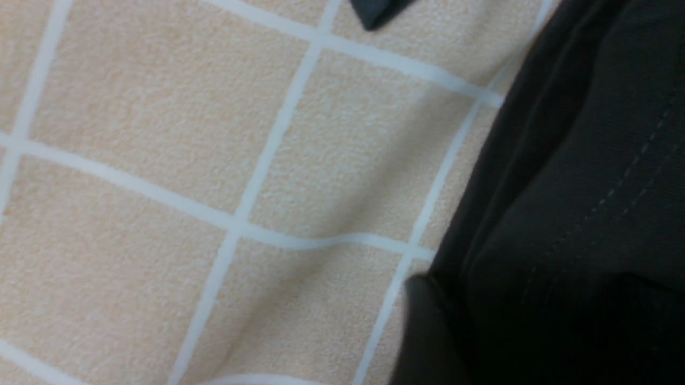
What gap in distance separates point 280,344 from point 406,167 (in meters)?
0.053

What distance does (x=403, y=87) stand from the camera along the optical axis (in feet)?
0.353

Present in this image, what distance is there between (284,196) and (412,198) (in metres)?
0.030

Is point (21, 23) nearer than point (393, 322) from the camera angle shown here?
Yes

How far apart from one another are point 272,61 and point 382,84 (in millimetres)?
25

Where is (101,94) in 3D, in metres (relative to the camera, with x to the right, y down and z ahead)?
(-0.050, -0.021, 0.100)

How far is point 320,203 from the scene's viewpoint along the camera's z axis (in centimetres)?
11.0

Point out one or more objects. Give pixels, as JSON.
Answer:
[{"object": "dark fabric", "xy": [578, 176]}]

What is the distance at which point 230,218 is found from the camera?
109 mm

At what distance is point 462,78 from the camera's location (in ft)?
0.355

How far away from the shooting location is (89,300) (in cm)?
10.7

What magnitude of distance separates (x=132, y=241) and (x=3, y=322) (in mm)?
33

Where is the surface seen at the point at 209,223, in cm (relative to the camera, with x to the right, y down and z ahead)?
(-3.0, 0.6, 10.9)

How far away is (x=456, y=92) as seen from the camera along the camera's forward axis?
10.9 cm

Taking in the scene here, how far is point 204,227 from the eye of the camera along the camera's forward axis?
10.9cm

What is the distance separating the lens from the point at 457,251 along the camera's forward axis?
4.46 inches
